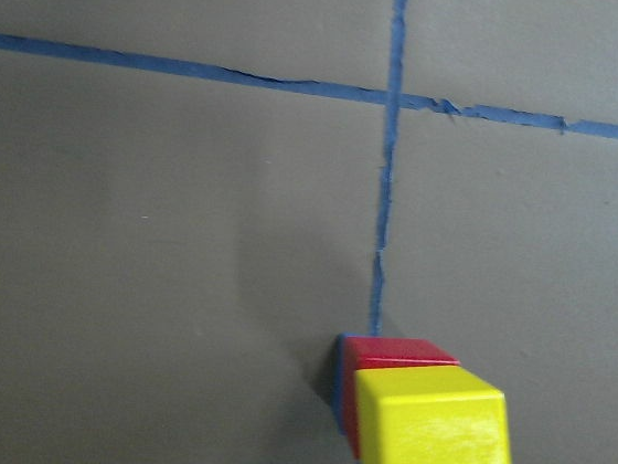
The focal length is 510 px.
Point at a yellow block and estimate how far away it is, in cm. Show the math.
Position in the image: (424, 414)
Opposite edges: (359, 414), (505, 414)
Span in pixels = 505 - 359 = 146 px
Physical span ≈ 6.1 cm
Depth = focal length × physical span / span in pixels = 510 × 6.1 / 146 = 21.3 cm
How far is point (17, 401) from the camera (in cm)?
31.2
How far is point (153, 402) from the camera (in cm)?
32.2
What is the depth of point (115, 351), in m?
0.322
